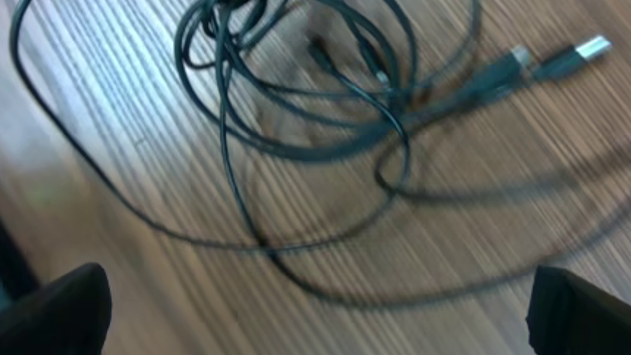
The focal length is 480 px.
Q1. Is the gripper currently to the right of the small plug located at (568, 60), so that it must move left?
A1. no

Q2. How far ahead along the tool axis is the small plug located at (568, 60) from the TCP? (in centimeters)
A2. 15.2

